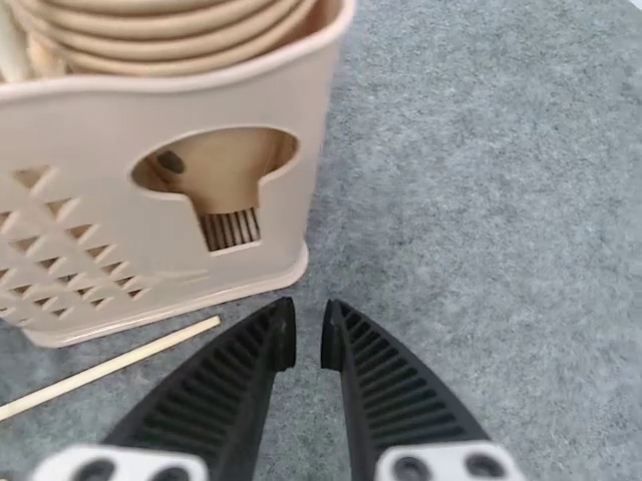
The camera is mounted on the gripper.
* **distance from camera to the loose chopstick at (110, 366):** 21.9 centimetres
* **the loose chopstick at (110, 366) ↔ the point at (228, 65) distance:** 17.0 centimetres
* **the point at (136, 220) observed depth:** 14.8 centimetres
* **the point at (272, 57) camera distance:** 10.6 centimetres
